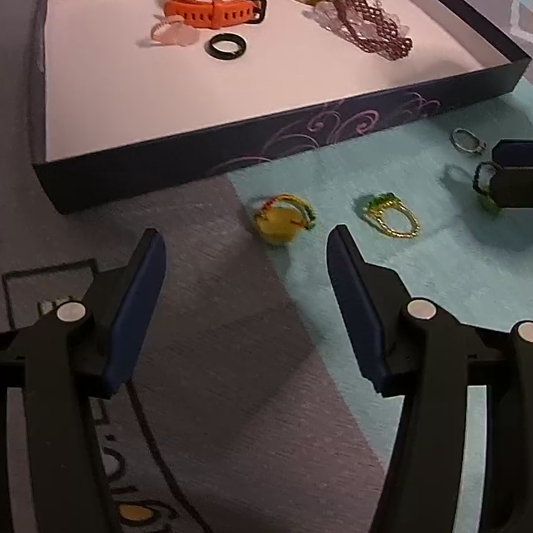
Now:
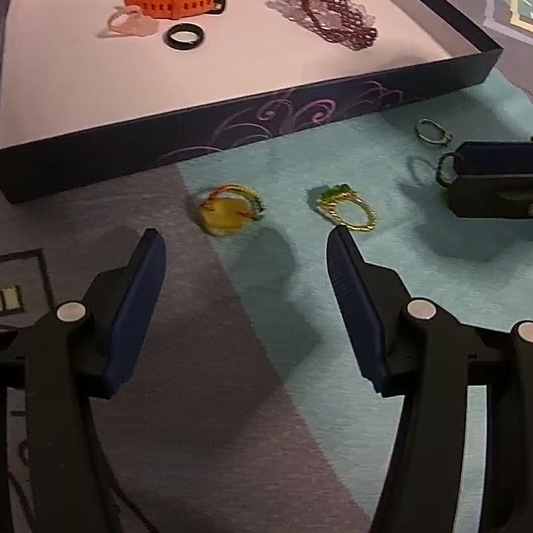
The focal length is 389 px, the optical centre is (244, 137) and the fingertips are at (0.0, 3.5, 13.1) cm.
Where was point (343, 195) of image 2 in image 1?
[389, 204]
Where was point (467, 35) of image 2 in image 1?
[496, 43]
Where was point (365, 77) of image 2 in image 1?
[407, 89]
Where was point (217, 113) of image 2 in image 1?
[269, 125]
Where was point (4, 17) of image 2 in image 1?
[43, 25]
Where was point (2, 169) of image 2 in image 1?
[52, 181]
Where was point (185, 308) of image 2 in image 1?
[240, 314]
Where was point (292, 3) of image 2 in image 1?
[329, 13]
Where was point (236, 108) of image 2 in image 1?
[288, 120]
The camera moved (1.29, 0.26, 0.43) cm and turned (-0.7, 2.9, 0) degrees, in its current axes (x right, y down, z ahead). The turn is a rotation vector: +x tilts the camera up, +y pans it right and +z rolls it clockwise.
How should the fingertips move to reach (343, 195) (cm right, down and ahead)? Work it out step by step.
Same point in image 1: (389, 204)
Lens distortion: too large to triangulate
Estimated depth ≈ 15.5 cm
Right of the camera ≈ 4.1 cm
Down from the camera ≈ 2.4 cm
Offset = (right, down, depth) - fingertips = (4.1, 2.4, 15.5) - (0.0, 3.5, 13.1) = (4.1, -1.1, 2.4) cm
Between the fingers? no
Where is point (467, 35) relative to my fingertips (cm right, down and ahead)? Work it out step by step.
Same point in image 1: (496, 43)
Lens distortion: too large to triangulate
Estimated depth ≈ 23.9 cm
Right of the camera ≈ 16.1 cm
Down from the camera ≈ -7.4 cm
Offset = (right, down, depth) - fingertips = (16.1, -7.4, 23.9) - (0.0, 3.5, 13.1) = (16.1, -10.9, 10.8) cm
Between the fingers? no
